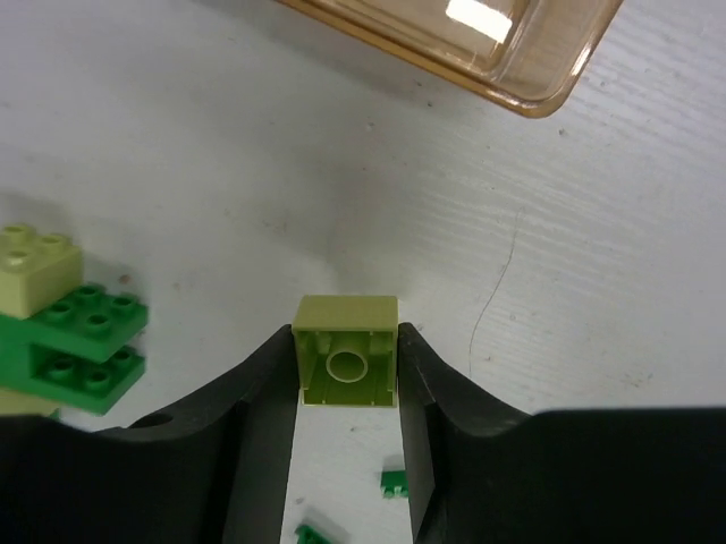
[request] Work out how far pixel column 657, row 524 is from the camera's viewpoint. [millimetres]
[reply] Approx. 29 millimetres
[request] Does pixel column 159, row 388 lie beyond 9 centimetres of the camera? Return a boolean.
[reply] True
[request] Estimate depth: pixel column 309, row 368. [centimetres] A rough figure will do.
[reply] Approx. 15 centimetres
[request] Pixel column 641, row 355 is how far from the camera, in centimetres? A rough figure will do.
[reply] Approx. 18 centimetres
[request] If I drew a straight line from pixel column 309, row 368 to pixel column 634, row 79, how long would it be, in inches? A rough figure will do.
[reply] Approx. 5 inches
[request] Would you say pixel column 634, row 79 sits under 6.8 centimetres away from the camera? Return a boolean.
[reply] False
